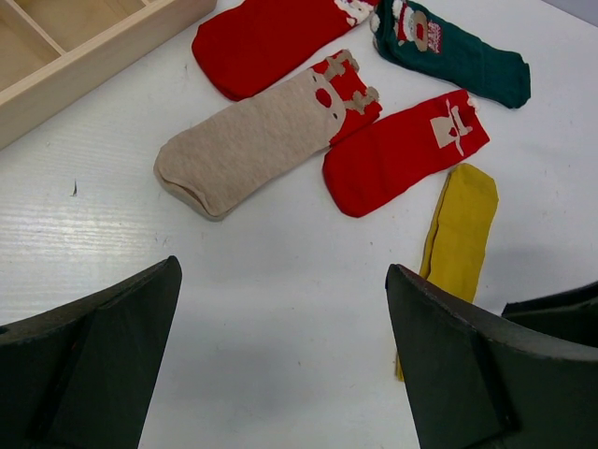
Determine the physical width of the beige sock at column 219, row 161. No need to be exact.

0.08 metres.

Which one is closer to the lens, the dark green sock at column 424, row 44 or the beige sock at column 219, row 161, in this image?

The beige sock.

